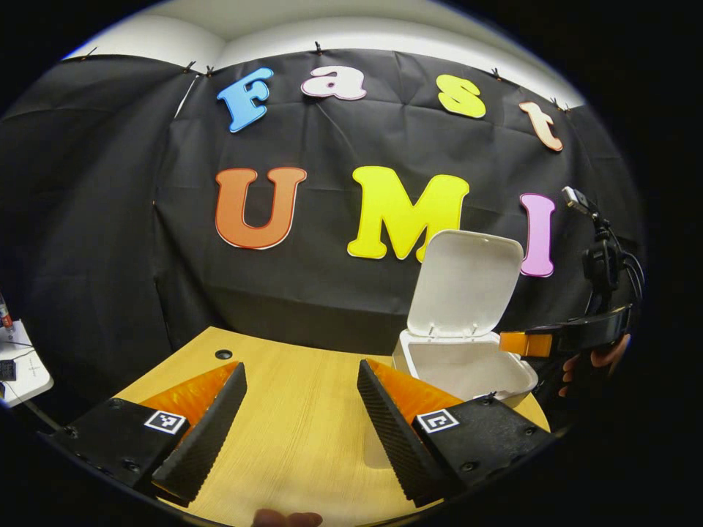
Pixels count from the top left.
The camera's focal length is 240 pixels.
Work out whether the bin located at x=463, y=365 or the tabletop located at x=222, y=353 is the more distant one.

The tabletop

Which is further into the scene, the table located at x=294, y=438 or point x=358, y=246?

Point x=358, y=246

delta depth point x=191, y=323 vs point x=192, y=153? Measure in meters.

~0.114m

